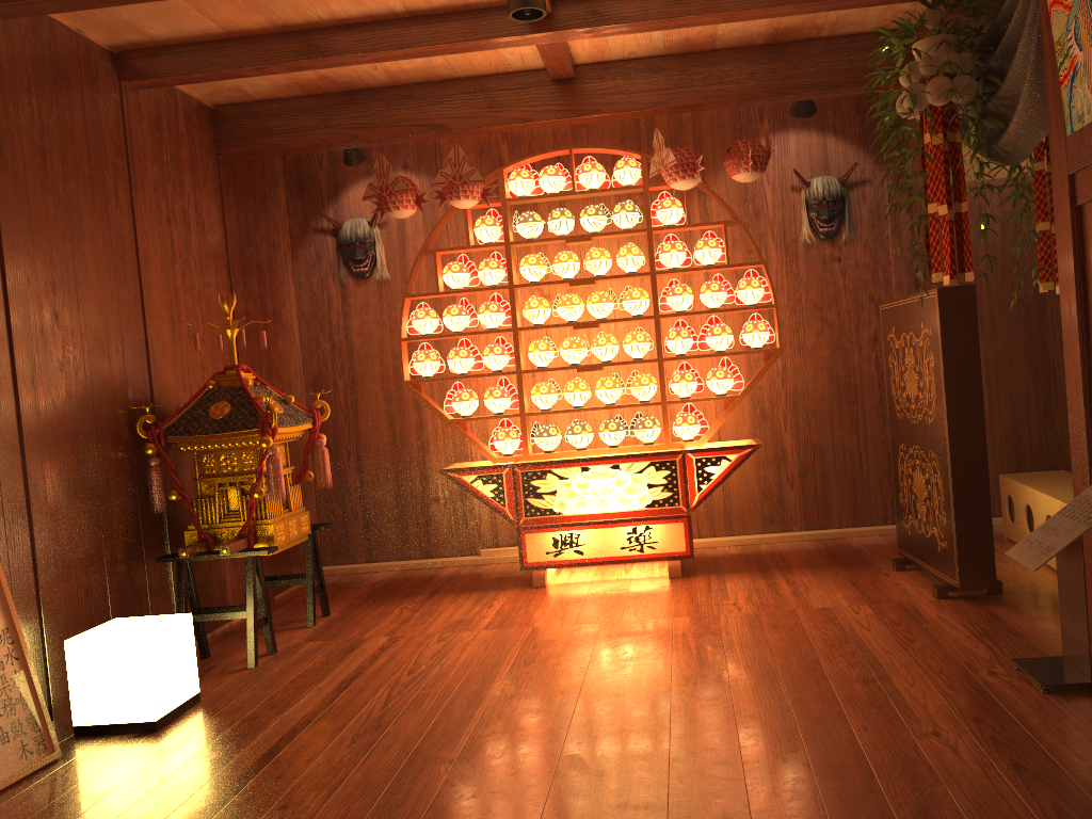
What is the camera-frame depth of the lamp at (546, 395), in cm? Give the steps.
Opposite edges: (534, 404), (556, 382)
Actual size across the view ≈ 16.1 cm
Size in pixels = √((556 − 534)² + (404 − 382)²) = 31 px
Focal length ≈ 940 px
Distance = focal length × actual size / size in pixels = 940 × 16.1 / 31 = 488.2 cm
